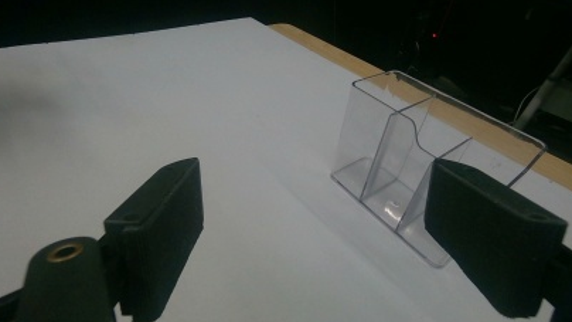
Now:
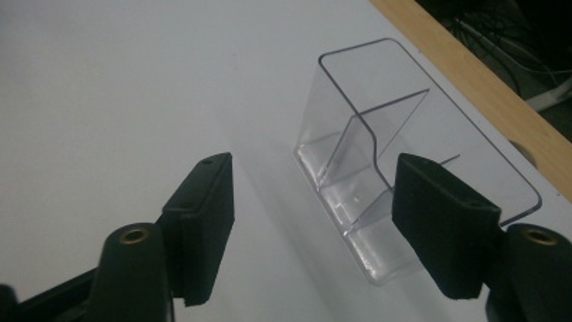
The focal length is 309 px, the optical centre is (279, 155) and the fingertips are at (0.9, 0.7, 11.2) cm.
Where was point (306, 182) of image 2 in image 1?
[348, 197]
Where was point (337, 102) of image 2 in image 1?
[374, 111]
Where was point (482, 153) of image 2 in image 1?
[489, 131]
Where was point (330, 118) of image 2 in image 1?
[361, 139]
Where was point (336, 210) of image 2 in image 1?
[380, 214]
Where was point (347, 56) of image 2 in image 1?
[370, 82]
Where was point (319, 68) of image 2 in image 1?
[354, 89]
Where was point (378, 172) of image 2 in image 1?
[422, 149]
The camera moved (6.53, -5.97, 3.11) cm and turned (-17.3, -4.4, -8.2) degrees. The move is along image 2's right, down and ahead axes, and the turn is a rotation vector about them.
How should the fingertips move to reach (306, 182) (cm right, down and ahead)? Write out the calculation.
Match in image 1: (348, 197)
Lens distortion: small
Without the rotation = (348, 197) rotated by (17.3, 4.4, 8.2) degrees = (373, 115)
Shift in x = 373 - 306 = 67 px
Pixels from centre = 373 - 279 = 94 px
Depth = (focal length · move right - pixels from centre · move ahead) / shift = (309 · 6.53 - 94 · 3.11) / 67 = (2017.77 - 292.34) / 67 = 1725.43 / 67 = 25.8 cm
Right of the camera = (x - centre x) · depth / focal length = (306 - 279) · 25.8 / 309 = 2.3 cm
Down from the camera = (y - centre y) · depth / focal length = (182 - 155) · 25.8 / 309 = 2.3 cm
Offset = (right, down, depth) - fingertips = (2.3, 2.3, 25.8) - (0.9, 0.7, 11.2) = (1.4, 1.6, 14.6) cm
Between the fingers? no
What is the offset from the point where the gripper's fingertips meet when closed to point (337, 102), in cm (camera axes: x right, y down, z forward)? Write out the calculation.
Match in image 1: (374, 111)
Lens distortion: small
Without the rotation = (374, 111) rotated by (17.3, 4.4, 8.2) degrees = (424, 24)
Shift in x = 424 - 337 = 87 px
Pixels from centre = 424 - 279 = 145 px
Depth = (focal length · move right - pixels from centre · move ahead) / shift = (309 · 6.53 - 145 · 3.11) / 87 = (2017.77 - 450.95) / 87 = 1566.82 / 87 = 18.0 cm
Right of the camera = (x - centre x) · depth / focal length = (337 - 279) · 18.0 / 309 = 3.4 cm
Down from the camera = (y - centre y) · depth / focal length = (102 - 155) · 18.0 / 309 = -3.1 cm
Offset = (right, down, depth) - fingertips = (3.4, -3.1, 18.0) - (0.9, 0.7, 11.2) = (2.5, -3.8, 6.8) cm
Between the fingers? no
